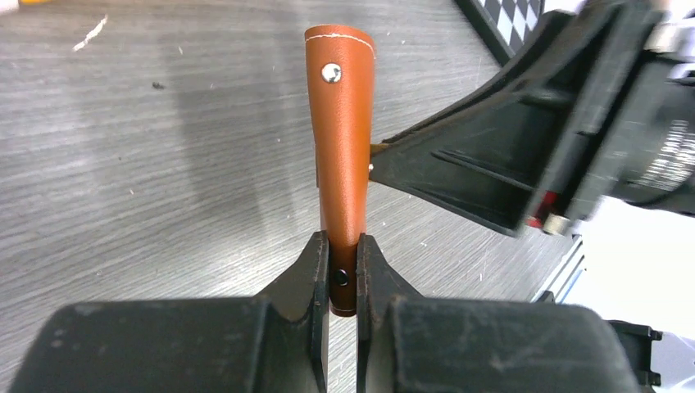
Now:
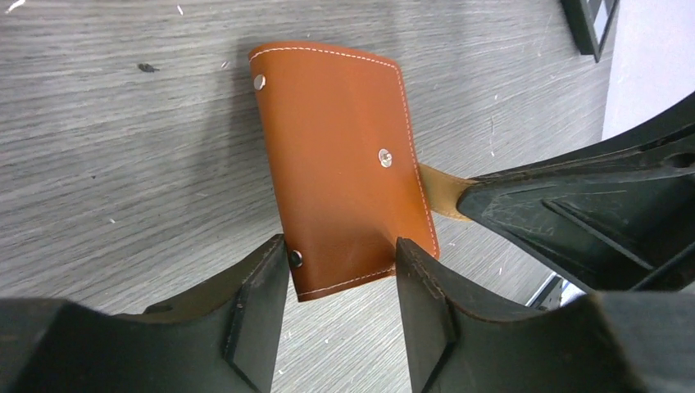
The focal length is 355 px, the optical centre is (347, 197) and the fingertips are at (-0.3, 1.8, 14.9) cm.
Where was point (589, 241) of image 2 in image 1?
[486, 183]
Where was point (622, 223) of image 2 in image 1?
[506, 160]
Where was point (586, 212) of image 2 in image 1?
[471, 155]
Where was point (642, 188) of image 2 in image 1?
[508, 122]
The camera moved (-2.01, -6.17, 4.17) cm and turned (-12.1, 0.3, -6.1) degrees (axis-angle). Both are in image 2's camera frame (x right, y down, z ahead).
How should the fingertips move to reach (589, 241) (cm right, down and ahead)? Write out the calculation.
In image 1: (486, 183)
Lens distortion: small
Without the rotation = (486, 183) rotated by (12.1, -0.3, 6.1) degrees = (492, 122)
Disparity in y = 122 - 241 = -119 px
Pixels from centre = 122 - 197 = -75 px
Depth = (focal length * move down - pixels from centre * move ahead) / disparity = (355 * (-6.17) - (-75) * 4.17) / (-119) = (-2190.35 - (-312.75)) / (-119) = -1877.6 / (-119) = 15.8 cm
Right of the camera = (x - centre x) * depth / focal length = (589 - 347) * 15.8 / 355 = 10.8 cm
Down from the camera = (y - centre y) * depth / focal length = (241 - 197) * 15.8 / 355 = 2.0 cm
From the fingertips = (right, down, depth) - fingertips = (10.8, 2.0, 15.8) - (-0.3, 1.8, 14.9) = (11.1, 0.2, 0.9) cm
Is that point where the fingertips would close? no
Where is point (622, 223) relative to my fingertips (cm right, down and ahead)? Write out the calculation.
In image 1: (506, 160)
Lens distortion: small
Without the rotation = (506, 160) rotated by (12.1, -0.3, 6.1) degrees = (517, 100)
Disparity in y = 100 - 223 = -123 px
Pixels from centre = 100 - 197 = -97 px
Depth = (focal length * move down - pixels from centre * move ahead) / disparity = (355 * (-6.17) - (-97) * 4.17) / (-123) = (-2190.35 - (-404.49)) / (-123) = -1785.86 / (-123) = 14.5 cm
Right of the camera ≈ 11.4 cm
Down from the camera ≈ 1.1 cm
From the fingertips = (right, down, depth) - fingertips = (11.4, 1.1, 14.5) - (-0.3, 1.8, 14.9) = (11.7, -0.7, -0.4) cm
Is that point where the fingertips would close? no
